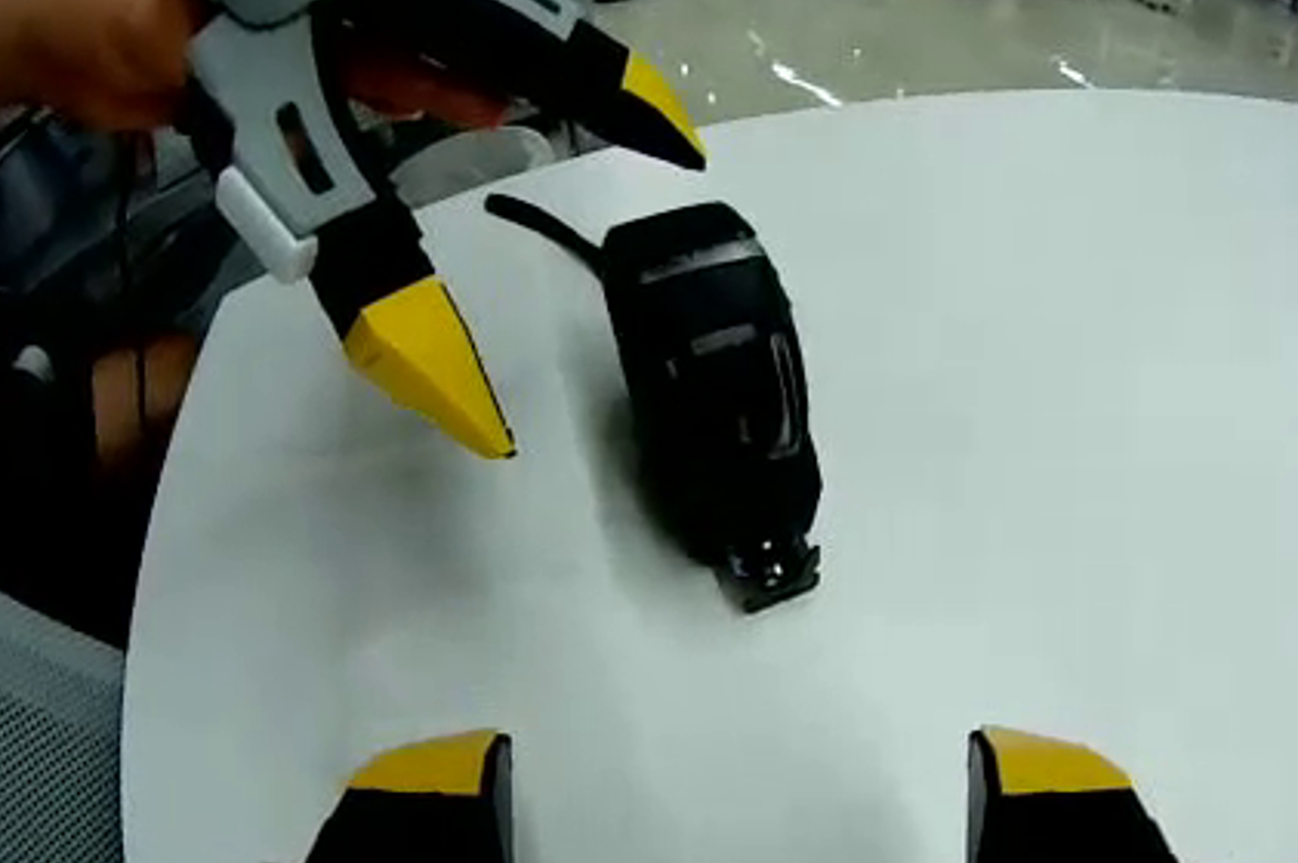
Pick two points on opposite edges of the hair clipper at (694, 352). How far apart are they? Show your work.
Real size ~ 11.5 cm
Opposite edges: (622, 223), (819, 575)
Size in pixels = sqrt((819 - 622)**2 + (575 - 223)**2) = 403 px
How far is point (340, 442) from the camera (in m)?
0.238
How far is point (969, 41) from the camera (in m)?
2.749
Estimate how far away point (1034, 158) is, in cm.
35.9
